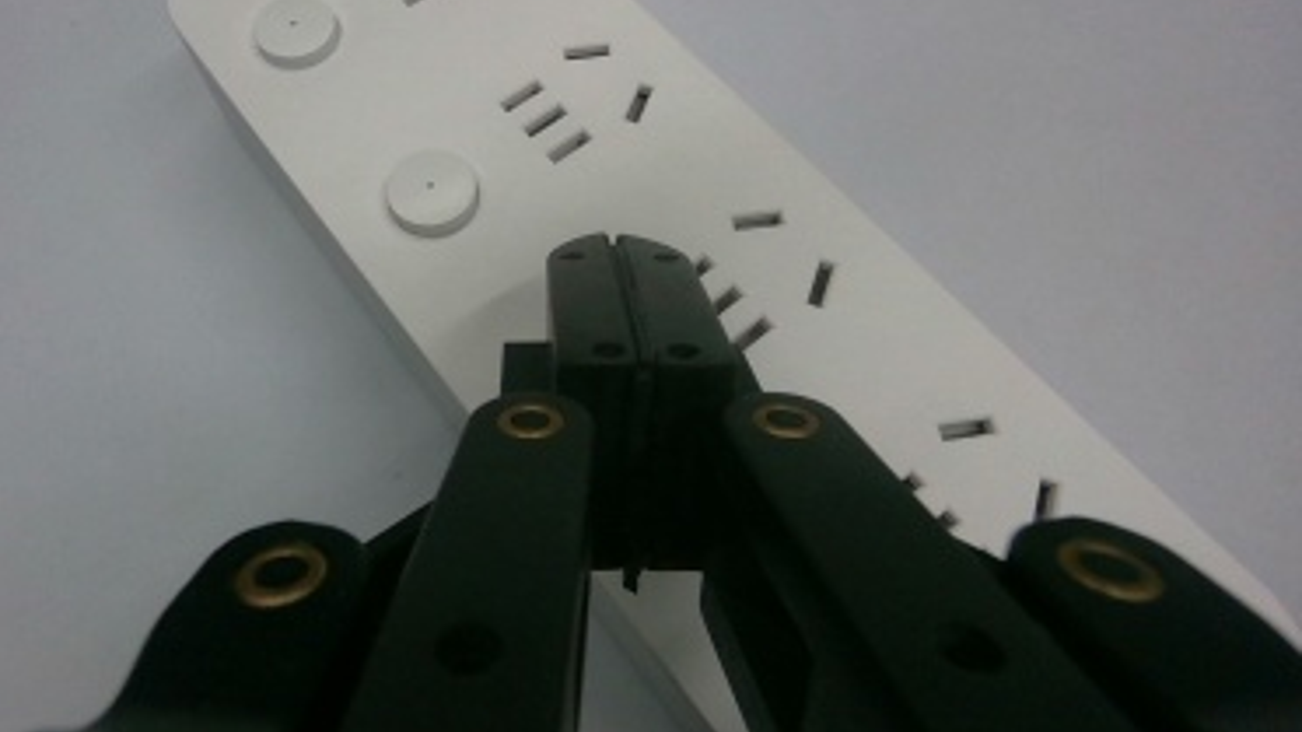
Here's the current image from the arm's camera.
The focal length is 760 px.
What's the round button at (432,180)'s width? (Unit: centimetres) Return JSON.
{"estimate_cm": 1.4}
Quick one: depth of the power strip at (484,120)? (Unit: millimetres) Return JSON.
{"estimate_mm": 123}
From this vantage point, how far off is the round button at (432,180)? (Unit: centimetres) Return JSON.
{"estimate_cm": 11.7}
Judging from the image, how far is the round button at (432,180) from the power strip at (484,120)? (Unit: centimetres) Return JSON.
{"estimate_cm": 1.4}
